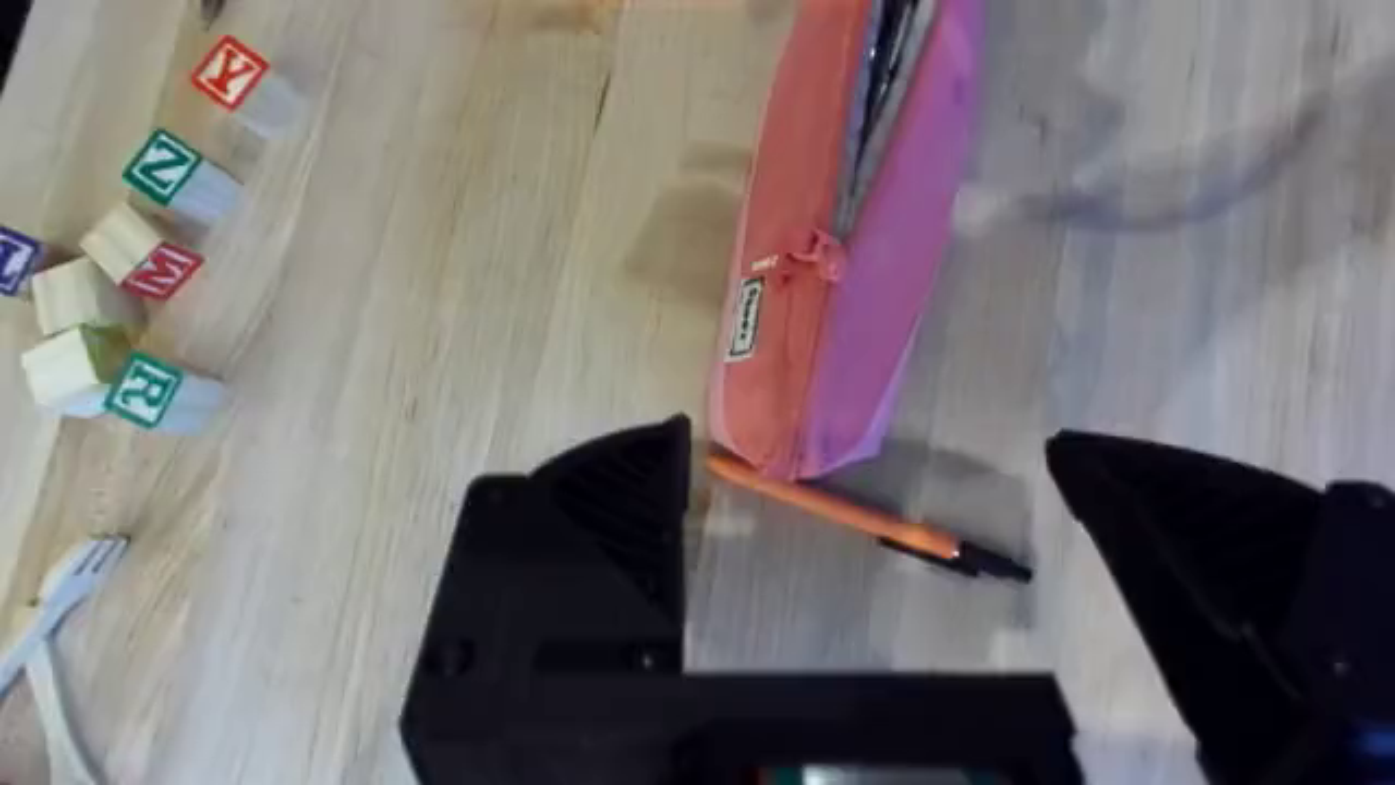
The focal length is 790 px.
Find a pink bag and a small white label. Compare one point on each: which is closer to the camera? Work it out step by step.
Pink bag: at (844, 216), depth ≈ 28.3 cm
Small white label: at (748, 297), depth ≈ 31.9 cm
Comparison: 28.3 < 31.9
Closer: pink bag
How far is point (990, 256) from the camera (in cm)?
36.8
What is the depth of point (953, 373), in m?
0.360
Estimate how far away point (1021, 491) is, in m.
0.350
